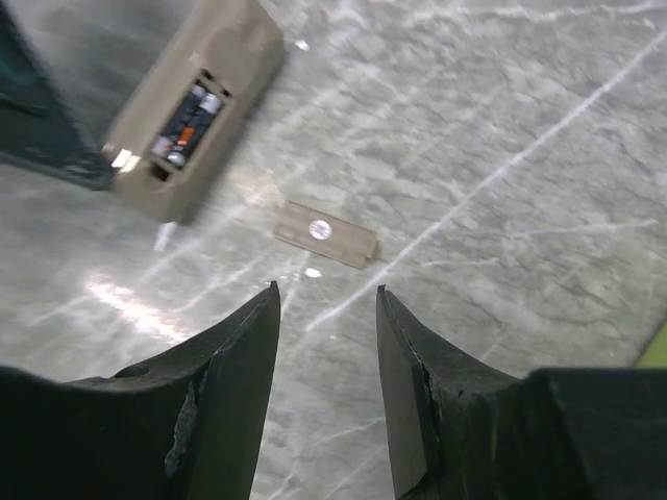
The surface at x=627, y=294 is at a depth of 25 cm.
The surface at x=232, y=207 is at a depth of 24 cm.
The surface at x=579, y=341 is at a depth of 24 cm.
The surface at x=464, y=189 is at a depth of 25 cm.
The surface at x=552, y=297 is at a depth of 24 cm.
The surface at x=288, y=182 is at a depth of 24 cm.
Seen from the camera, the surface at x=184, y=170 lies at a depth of 21 cm.
